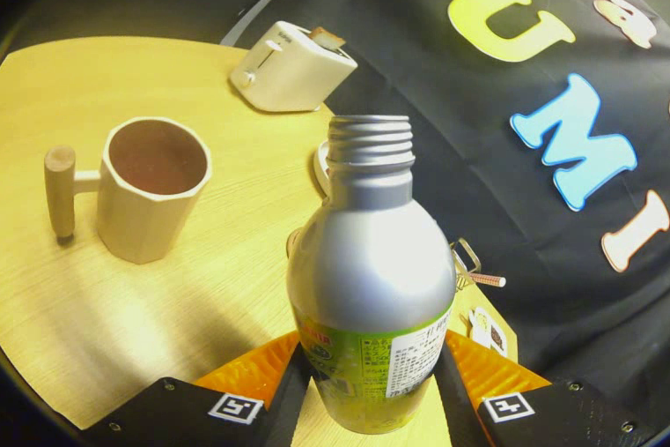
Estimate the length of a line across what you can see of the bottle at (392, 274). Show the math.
Actual span ~ 5.8 cm
Opposite edges: (288, 274), (456, 274)
Span in pixels = 456 - 288 = 168 px
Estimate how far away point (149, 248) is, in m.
0.174
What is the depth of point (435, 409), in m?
0.290
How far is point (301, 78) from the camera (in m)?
0.445
